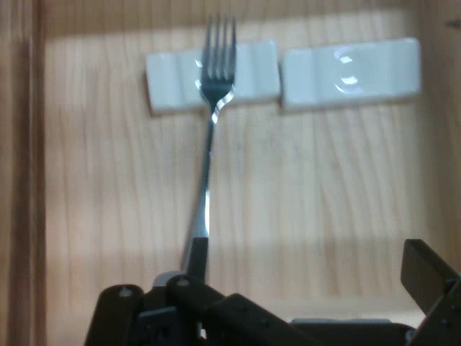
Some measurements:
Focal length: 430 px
Prompt: Would a 10 cm slot accommodate the white rest block at pixel <335, 75> widthwise?
Response: yes

Prompt: What is the longest dimension of the white rest block at pixel <335, 75>? Roughly is fine.
Response: 11 cm

Prompt: Need depth of the white rest block at pixel <335, 75> from the camera. Roughly is fine.
Response: 35 cm

